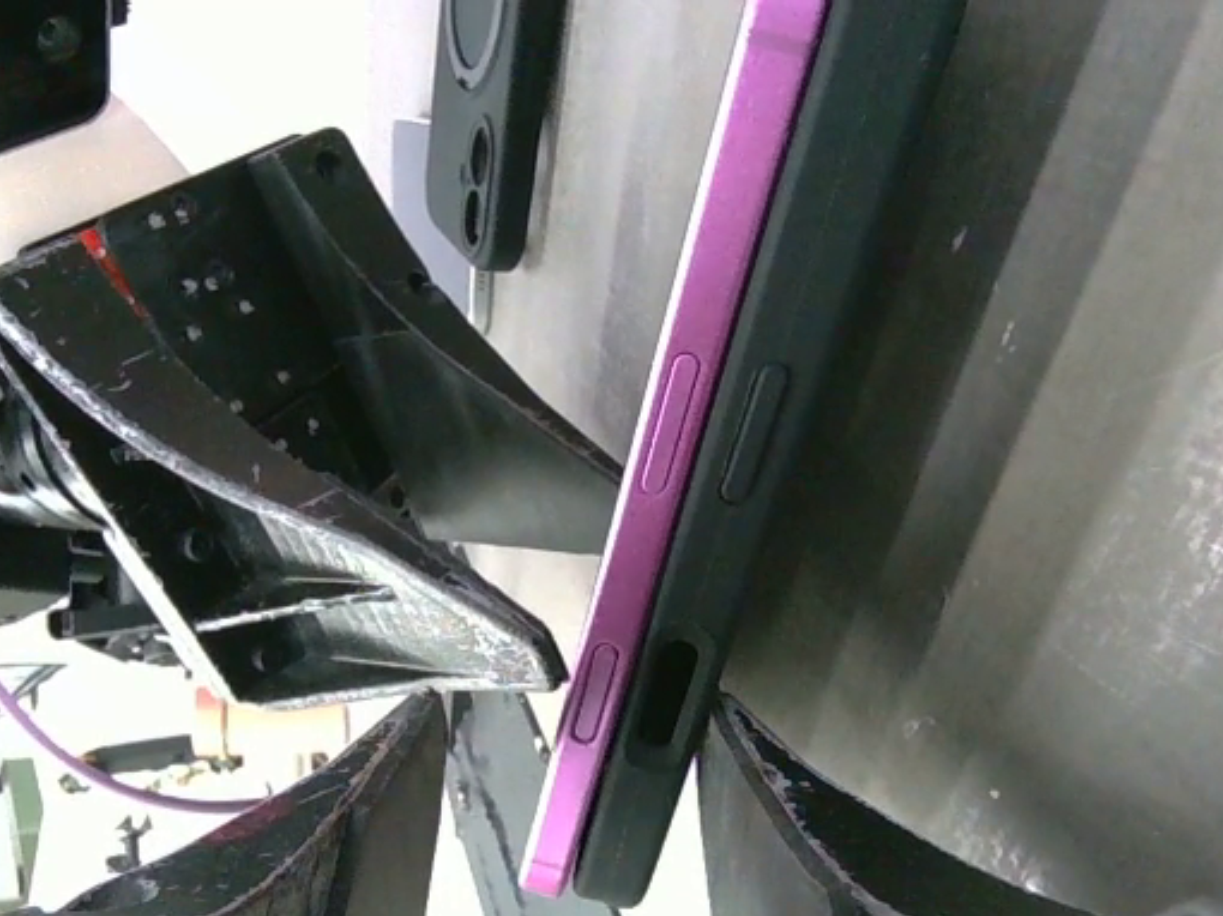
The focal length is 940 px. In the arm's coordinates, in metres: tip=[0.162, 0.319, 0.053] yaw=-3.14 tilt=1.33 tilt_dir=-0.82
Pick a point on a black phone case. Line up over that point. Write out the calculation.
Black phone case: at (886, 49)
Where the gripper would land: (803, 694)
Gap right in the picture: about 0.050 m
Gap up in the picture: about 0.083 m
Picture right, in the arm's axes = (cos(yaw), sin(yaw)) = (cos(-3.14), sin(-3.14)) = (-1.000, -0.002)
Picture up, in the arm's axes = (-sin(yaw), cos(yaw)) = (0.002, -1.000)
Move = gap right * picture right + gap up * picture up = 0.050 * (-1.000, -0.002) + 0.083 * (0.002, -1.000) = (-0.050, -0.083) m
Goal = tip + move = (0.162, 0.319) + (-0.050, -0.083) = (0.112, 0.236) m
Length of the move = sqrt((-0.050)^2 + (-0.083)^2) = 0.097 m
Lined up to begin with (within 0.02 m)? 0.097 >= 0.02, so no
